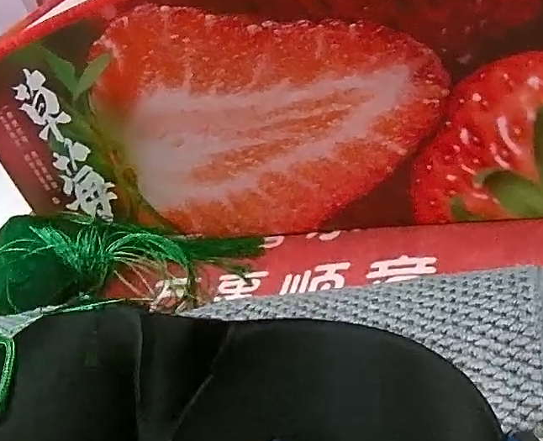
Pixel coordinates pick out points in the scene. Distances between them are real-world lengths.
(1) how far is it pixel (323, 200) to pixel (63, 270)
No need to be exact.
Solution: approx. 13 centimetres
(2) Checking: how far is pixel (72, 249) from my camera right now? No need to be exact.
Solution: approx. 30 centimetres
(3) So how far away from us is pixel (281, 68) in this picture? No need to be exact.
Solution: approx. 23 centimetres
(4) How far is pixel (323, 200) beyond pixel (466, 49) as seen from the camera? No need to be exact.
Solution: approx. 7 centimetres
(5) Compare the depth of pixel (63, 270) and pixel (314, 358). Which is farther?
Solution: pixel (63, 270)
